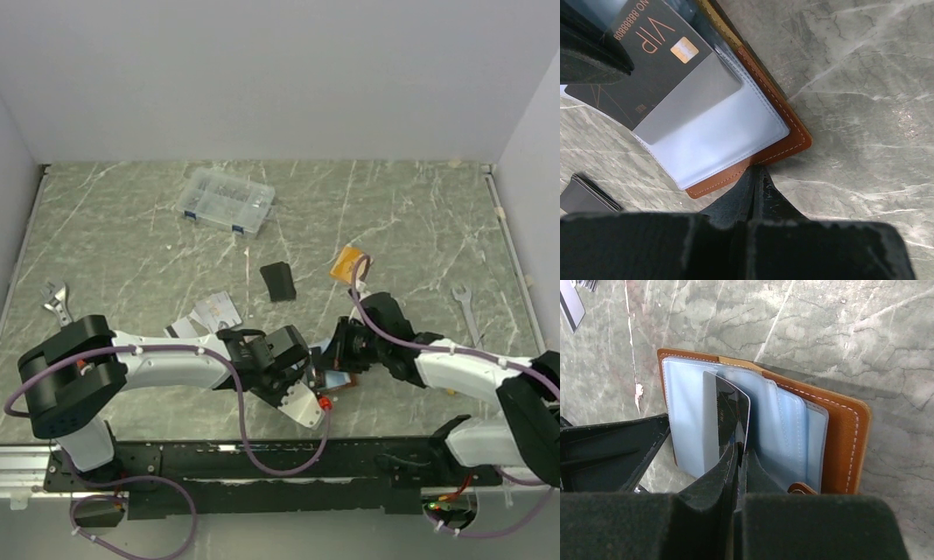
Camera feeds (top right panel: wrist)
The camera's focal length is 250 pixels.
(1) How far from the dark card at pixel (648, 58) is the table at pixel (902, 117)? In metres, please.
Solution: 0.116 metres
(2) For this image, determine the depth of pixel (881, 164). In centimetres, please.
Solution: 11.7 centimetres
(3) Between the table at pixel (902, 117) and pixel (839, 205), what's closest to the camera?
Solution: the table at pixel (902, 117)
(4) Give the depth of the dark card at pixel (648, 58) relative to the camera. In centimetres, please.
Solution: 12.0 centimetres
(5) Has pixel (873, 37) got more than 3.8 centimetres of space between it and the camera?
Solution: yes
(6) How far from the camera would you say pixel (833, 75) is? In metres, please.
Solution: 0.103 metres
